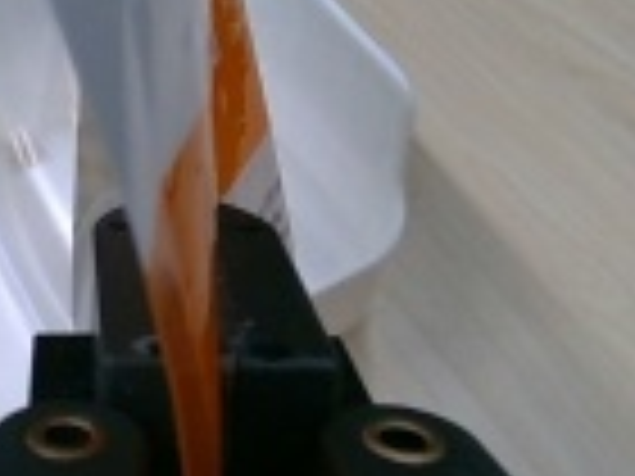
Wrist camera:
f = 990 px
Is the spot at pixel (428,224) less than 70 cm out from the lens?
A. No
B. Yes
B. Yes
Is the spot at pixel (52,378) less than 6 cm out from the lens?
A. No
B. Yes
A. No
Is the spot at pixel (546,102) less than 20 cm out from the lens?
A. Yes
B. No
B. No
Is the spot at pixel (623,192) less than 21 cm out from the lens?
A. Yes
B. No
B. No
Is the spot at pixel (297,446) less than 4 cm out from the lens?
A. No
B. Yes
A. No
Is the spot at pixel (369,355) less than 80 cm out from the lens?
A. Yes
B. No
A. Yes
